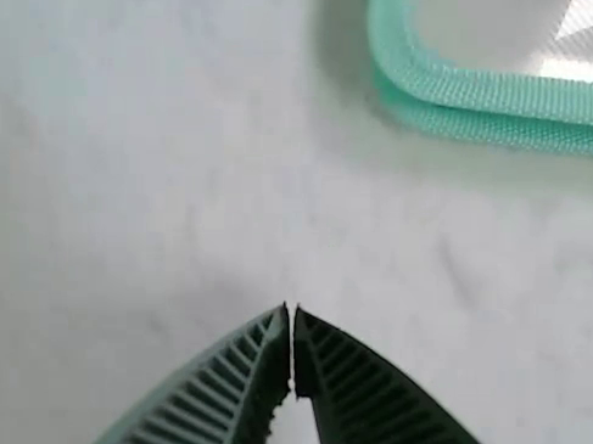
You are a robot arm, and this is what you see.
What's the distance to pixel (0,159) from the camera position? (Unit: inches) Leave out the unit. 6.8
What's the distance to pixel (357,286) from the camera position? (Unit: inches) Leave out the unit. 6.6
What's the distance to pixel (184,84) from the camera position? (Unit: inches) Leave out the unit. 6.9
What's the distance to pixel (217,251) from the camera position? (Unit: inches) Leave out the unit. 6.5
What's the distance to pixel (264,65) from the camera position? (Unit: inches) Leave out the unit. 7.1
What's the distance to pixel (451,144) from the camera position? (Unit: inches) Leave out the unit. 6.8
